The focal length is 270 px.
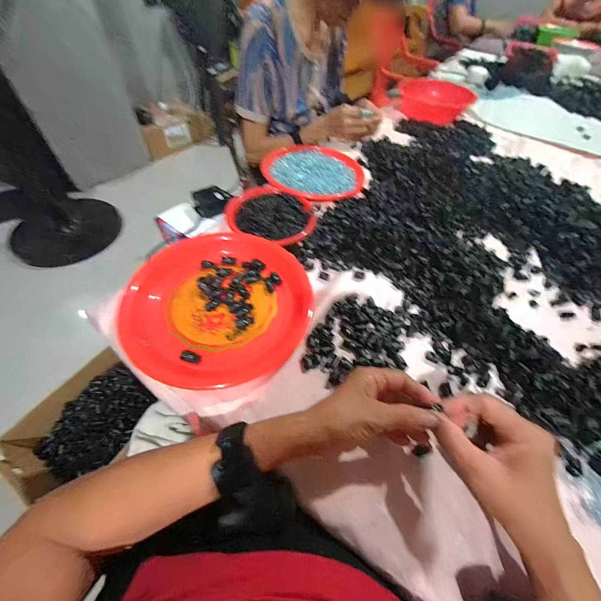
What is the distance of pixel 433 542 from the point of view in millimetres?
256

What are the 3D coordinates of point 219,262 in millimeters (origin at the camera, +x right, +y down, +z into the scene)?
(-133, -63, 439)

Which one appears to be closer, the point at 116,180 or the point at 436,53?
the point at 116,180

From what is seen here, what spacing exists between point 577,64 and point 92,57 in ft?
6.388

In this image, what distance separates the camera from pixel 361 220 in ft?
1.522

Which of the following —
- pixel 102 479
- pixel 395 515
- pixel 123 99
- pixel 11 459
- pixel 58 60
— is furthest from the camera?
pixel 123 99

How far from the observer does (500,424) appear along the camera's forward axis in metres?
0.237

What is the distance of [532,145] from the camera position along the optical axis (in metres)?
0.746

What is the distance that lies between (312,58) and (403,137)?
0.318m

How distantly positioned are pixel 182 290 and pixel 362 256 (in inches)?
11.57

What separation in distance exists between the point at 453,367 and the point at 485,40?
6.653ft

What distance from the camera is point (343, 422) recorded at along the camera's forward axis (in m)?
0.237

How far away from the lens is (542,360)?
0.353m

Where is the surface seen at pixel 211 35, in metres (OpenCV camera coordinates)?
(-0.466, -1.387, 1.393)

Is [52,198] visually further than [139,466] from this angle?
Yes

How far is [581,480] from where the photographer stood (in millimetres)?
293

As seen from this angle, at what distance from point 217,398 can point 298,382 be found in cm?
10.0

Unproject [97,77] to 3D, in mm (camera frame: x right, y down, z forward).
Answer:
(-839, -921, 1099)

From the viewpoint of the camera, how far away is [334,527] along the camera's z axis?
0.866 ft

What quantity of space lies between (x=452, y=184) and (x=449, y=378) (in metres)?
0.417

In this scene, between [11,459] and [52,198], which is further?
[52,198]

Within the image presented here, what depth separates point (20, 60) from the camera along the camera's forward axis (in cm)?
88.8

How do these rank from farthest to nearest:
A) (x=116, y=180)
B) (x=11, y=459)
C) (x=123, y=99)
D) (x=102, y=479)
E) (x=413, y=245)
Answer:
1. (x=116, y=180)
2. (x=123, y=99)
3. (x=11, y=459)
4. (x=413, y=245)
5. (x=102, y=479)
